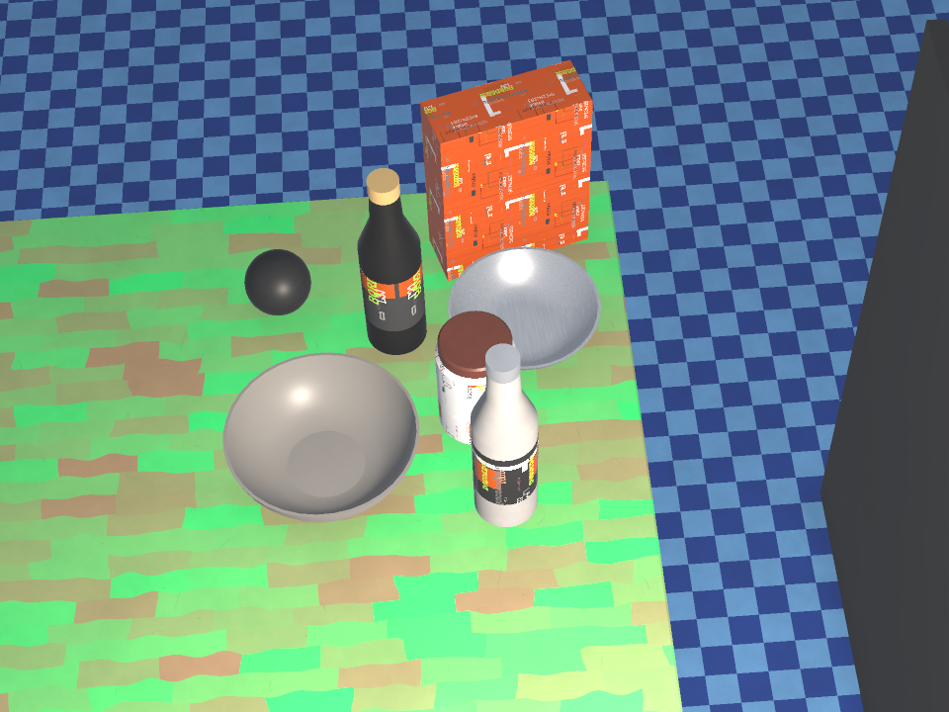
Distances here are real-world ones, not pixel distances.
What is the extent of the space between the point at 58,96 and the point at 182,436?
4.442ft

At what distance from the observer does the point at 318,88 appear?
3113 millimetres

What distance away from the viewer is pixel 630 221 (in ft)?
9.650

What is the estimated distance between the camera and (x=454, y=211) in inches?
75.88

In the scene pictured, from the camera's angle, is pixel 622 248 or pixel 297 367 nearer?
pixel 297 367

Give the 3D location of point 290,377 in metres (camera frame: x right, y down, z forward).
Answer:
(-0.178, 0.020, 1.898)

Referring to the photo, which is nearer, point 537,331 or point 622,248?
point 537,331

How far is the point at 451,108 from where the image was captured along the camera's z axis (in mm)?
1869

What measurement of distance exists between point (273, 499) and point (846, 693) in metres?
0.965

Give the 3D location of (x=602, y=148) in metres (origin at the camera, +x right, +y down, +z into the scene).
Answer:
(0.197, -0.318, 3.025)

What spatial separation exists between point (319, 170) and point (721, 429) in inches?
29.64

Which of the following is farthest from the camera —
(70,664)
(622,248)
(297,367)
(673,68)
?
(673,68)

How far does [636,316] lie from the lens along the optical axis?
2.838 meters

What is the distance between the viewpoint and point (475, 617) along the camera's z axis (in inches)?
70.42

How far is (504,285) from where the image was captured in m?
1.994

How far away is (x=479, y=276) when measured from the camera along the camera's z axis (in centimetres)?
198.3

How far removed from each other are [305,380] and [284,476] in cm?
9.7
